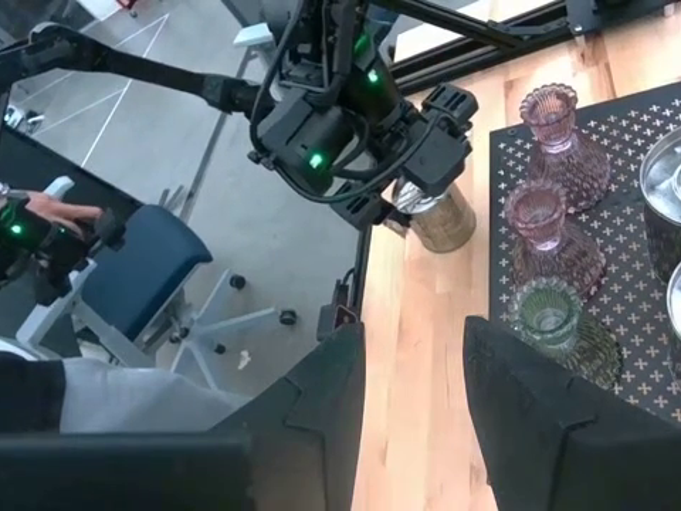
- Camera distance of the spot at pixel (34,175), in meters? Reply in plain English.
- Judging by eye, the spot at pixel (34,175) is 2.07 m from the camera.
- Say whether the spot at pixel (461,490) is located less than 0.2 m from the camera that shot this. Return a boolean.
- false
- Of the two, the spot at pixel (152,159) and the spot at pixel (644,84), which is closest to the camera? Reply in plain English.
- Comparing how far the spot at pixel (152,159) and the spot at pixel (644,84) are from the camera, the nearer is the spot at pixel (644,84).
- From where this photo was taken, how far away is the spot at pixel (331,242), in meters? Reply in plain English.
- Along the camera's viewing axis, the spot at pixel (331,242) is 1.92 m out.
- Is the spot at pixel (266,188) located more distant from the camera compared to the spot at pixel (117,271)? Return a boolean.
- true
- What's the straight distance from the spot at pixel (152,159) over to the spot at pixel (34,175), in meters? Reply in plain English.
- The distance from the spot at pixel (152,159) to the spot at pixel (34,175) is 1.30 m.
